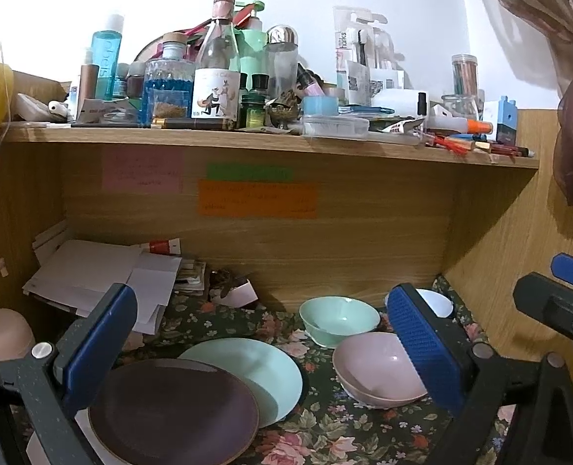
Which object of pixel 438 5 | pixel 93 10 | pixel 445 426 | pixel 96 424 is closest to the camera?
pixel 96 424

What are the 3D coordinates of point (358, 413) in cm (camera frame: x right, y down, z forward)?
(9.9, 24.2, 34.4)

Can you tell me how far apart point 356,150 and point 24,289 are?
458mm

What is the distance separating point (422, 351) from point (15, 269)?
0.453 meters

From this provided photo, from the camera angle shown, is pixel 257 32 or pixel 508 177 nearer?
pixel 257 32

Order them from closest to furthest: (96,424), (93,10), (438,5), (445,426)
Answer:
(96,424) → (445,426) → (93,10) → (438,5)

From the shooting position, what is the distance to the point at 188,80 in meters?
0.280

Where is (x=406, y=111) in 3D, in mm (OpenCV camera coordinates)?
(167, -161, 368)

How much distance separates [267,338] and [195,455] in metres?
0.272

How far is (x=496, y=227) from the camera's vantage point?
18.21 inches

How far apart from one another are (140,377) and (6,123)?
1.200ft

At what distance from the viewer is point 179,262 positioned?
16.65 inches

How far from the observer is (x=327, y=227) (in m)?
0.549

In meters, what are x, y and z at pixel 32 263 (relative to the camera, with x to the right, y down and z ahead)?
(-0.371, 0.058, 0.330)

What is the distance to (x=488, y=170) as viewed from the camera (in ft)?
1.556

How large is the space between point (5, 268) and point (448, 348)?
43.6 centimetres

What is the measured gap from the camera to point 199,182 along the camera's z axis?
484 millimetres

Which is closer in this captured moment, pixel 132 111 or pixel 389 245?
pixel 132 111

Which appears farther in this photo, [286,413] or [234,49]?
[286,413]

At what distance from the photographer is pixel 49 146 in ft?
1.219

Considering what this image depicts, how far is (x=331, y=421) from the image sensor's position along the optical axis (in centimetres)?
33.2

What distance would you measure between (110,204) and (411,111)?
1.645 feet

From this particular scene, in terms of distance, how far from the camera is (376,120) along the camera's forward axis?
305 mm
